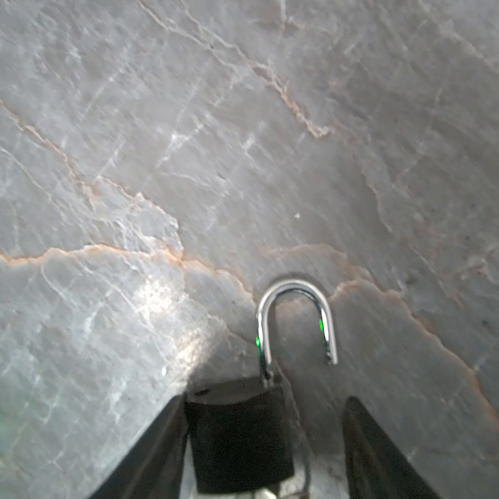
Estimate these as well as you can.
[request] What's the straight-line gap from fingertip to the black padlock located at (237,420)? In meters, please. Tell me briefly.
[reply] The black padlock located at (237,420) sits 0.016 metres from the gripper's fingertips.
